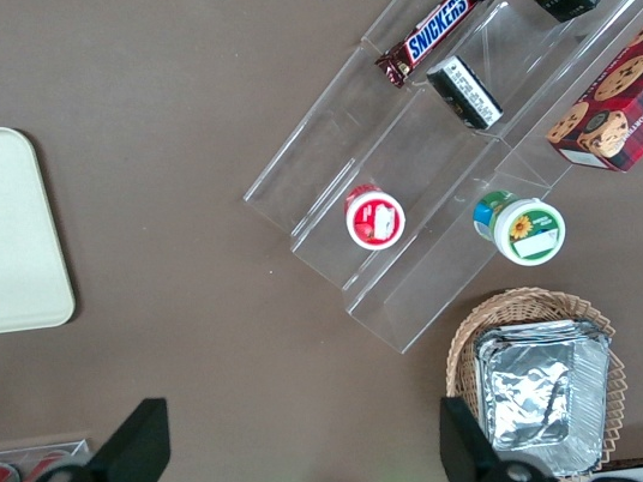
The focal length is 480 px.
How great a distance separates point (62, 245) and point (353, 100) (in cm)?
39.5

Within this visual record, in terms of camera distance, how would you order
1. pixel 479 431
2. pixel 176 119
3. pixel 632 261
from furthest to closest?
1. pixel 632 261
2. pixel 176 119
3. pixel 479 431

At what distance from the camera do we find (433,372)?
2.153 ft

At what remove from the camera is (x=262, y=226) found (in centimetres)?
59.7

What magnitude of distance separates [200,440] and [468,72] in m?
0.580

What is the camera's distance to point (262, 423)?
66.8 centimetres

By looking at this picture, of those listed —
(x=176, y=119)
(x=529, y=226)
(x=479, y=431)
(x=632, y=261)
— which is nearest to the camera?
(x=479, y=431)

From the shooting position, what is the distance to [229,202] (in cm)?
58.8

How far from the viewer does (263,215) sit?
59.3 centimetres

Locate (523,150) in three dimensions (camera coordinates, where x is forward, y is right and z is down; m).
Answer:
(0.530, 0.228, -0.102)

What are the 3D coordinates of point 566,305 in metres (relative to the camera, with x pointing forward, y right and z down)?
(0.591, 0.308, 0.081)

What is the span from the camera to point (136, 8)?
531 millimetres

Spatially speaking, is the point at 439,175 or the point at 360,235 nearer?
the point at 360,235

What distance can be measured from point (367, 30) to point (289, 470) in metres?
0.595

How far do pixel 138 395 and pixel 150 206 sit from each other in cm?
27.6

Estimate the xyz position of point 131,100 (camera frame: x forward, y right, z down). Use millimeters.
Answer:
(555, -218, -162)

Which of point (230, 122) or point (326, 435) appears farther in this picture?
point (326, 435)

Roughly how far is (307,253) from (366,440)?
0.291 m

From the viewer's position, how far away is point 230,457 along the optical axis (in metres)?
0.679

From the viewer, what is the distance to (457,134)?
22.51 inches

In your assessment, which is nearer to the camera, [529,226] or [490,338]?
[529,226]

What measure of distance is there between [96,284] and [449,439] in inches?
22.83

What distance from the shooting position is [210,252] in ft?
1.982
